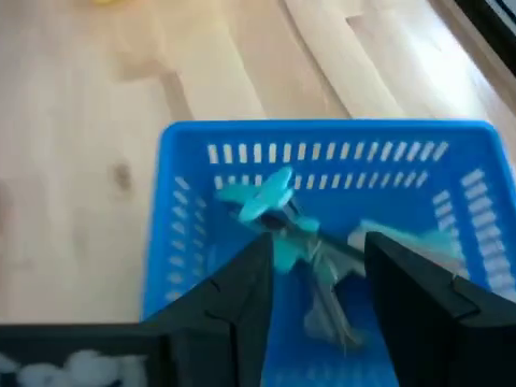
**What is the Euclidean distance from the gripper fingertips to the teal staple removers at x=272, y=191?
Options: 46 cm | 5 cm | 22 cm | 10 cm**
5 cm

